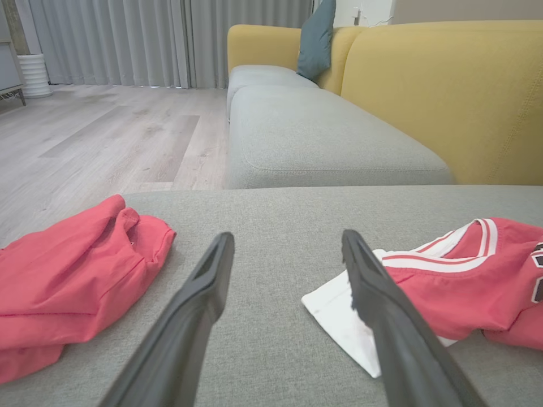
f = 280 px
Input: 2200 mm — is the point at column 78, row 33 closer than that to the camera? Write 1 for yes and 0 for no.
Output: 0
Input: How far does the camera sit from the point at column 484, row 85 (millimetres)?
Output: 639 mm
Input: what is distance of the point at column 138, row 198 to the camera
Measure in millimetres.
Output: 431 mm
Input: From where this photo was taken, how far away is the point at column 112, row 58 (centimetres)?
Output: 325.7 cm
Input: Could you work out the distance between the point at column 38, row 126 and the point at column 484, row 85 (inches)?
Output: 96.3 in
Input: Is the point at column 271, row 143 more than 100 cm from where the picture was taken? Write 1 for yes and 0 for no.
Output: 0
